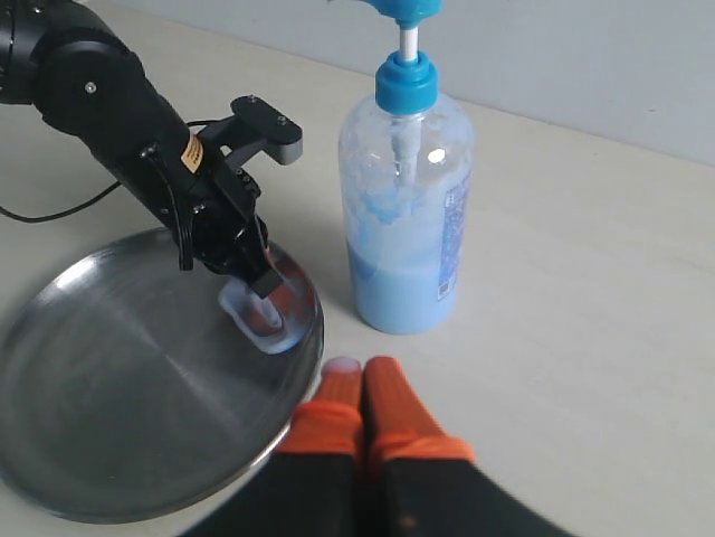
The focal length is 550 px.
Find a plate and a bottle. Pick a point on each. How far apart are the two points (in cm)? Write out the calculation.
Plate: pixel (111, 379), depth ≈ 43.9 cm
Bottle: pixel (404, 213), depth ≈ 35.0 cm
Offset in the image plane ≈ 25.8 cm
Depth offset = 43.9 - 35.0 = 8.9 cm
Total distance = √(offset in the image plane² + depth offset²) = √(25.8² + 8.9²) = 27.3 cm
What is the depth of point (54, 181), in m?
0.608
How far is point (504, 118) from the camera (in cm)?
64.5
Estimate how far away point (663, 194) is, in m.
0.548
